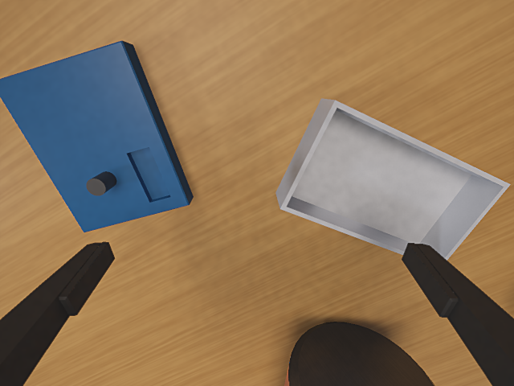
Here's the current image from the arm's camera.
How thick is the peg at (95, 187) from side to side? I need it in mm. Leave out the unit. 7
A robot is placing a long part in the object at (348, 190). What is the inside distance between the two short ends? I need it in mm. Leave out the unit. 81
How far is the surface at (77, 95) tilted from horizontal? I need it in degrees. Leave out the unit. 0
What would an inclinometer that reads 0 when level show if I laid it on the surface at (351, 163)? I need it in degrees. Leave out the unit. 0
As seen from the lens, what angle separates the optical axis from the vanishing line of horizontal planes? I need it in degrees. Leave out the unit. 68
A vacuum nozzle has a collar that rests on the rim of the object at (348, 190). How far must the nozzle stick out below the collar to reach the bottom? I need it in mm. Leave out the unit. 16
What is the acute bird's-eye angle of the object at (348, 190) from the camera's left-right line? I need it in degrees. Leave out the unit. 23
